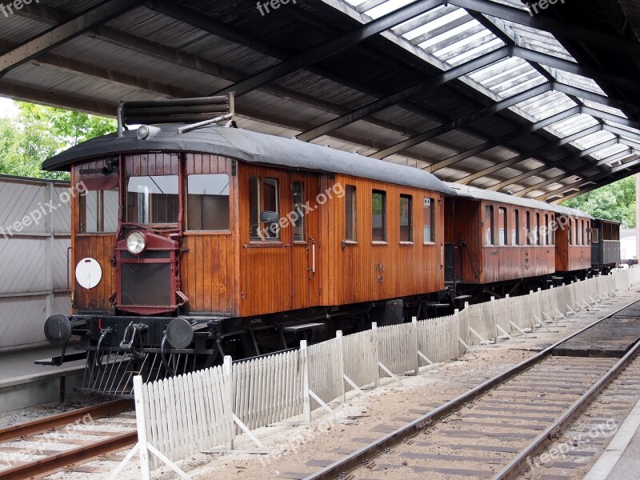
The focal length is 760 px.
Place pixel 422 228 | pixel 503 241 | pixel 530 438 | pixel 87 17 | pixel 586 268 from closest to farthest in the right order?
pixel 530 438 → pixel 87 17 → pixel 422 228 → pixel 503 241 → pixel 586 268

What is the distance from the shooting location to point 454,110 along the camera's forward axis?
2686 cm

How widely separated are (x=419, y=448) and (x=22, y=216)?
28.1 ft

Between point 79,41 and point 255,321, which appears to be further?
point 79,41

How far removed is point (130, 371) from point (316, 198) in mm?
3895

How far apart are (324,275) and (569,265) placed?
22438 millimetres

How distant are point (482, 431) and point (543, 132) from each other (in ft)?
88.2

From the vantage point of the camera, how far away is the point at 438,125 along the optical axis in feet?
92.8

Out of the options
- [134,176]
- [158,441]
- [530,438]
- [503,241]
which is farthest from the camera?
[503,241]

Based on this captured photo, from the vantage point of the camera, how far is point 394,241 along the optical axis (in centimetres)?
1434

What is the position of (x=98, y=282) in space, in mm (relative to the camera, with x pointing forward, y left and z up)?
(10531, 3073, -583)

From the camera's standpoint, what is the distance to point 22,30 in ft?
44.1

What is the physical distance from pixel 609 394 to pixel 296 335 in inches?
189

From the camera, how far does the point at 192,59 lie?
1672 centimetres

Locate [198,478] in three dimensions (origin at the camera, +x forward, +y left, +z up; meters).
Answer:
(6.83, 1.09, -2.15)

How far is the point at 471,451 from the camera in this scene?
25.9 feet

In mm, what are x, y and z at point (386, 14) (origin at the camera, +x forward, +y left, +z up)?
(17469, -1521, 5208)

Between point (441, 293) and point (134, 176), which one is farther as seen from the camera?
point (441, 293)

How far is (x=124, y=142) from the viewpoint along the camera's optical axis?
10.2 m

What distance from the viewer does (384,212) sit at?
1392 centimetres

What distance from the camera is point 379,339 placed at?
11.7 meters

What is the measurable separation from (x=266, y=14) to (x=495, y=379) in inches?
339

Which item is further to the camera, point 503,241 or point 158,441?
point 503,241
